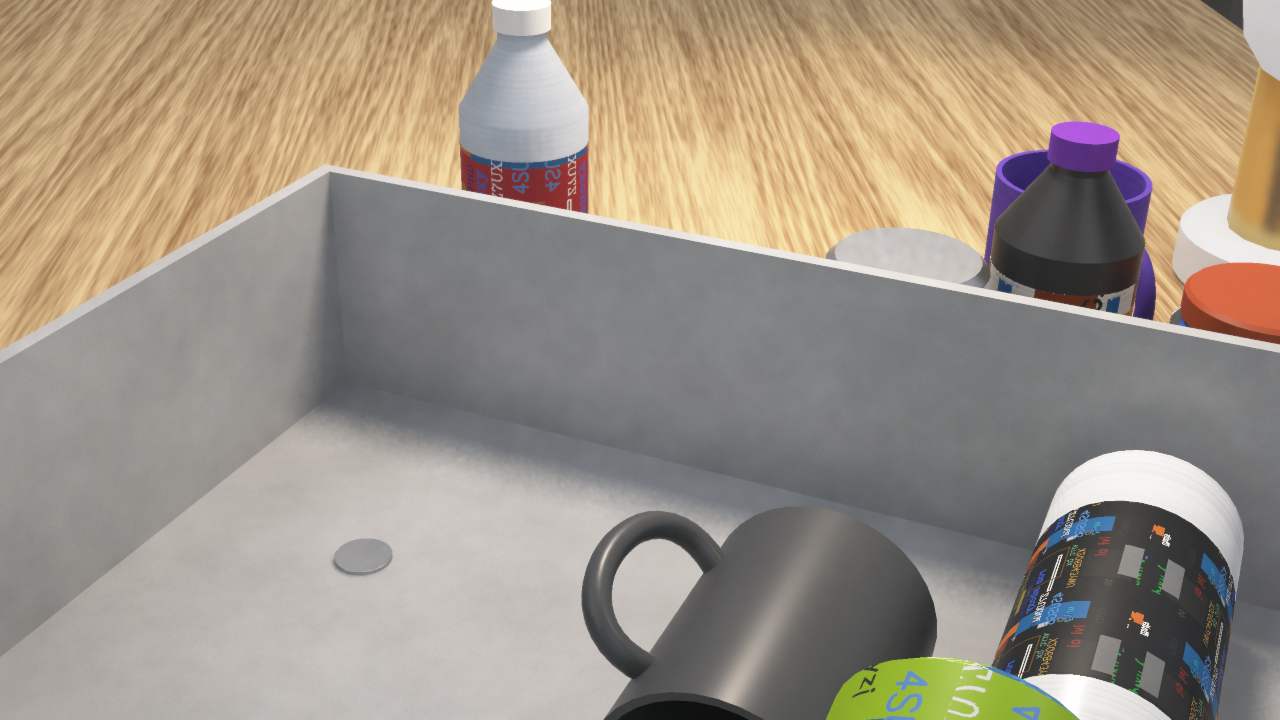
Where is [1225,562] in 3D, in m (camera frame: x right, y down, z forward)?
(0.217, 0.075, 0.571)

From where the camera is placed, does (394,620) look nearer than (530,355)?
Yes

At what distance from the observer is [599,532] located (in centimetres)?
68.5

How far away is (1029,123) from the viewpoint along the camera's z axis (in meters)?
1.183

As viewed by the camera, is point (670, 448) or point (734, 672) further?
point (670, 448)

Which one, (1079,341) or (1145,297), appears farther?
(1145,297)

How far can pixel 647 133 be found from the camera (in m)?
1.149

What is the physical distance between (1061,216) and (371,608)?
1.139 feet

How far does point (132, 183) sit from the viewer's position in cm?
104.5

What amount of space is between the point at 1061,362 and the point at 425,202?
0.990 ft

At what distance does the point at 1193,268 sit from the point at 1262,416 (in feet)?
1.059

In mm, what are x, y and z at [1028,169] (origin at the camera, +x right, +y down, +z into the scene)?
(212, -104, 840)

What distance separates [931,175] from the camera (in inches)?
42.65

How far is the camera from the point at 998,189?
805mm

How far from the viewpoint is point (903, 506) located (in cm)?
69.6

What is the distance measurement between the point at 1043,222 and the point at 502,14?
0.944 feet

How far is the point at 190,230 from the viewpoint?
97.8cm
